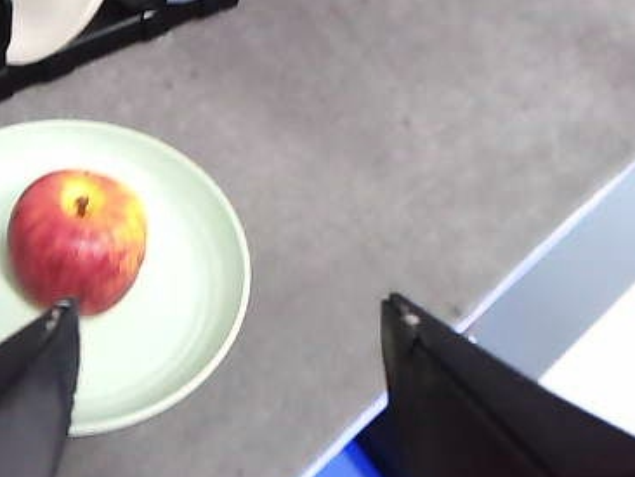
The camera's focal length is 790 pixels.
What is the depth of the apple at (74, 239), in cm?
40.4
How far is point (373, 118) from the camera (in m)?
0.586
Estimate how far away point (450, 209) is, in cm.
54.1
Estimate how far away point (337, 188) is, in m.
0.535
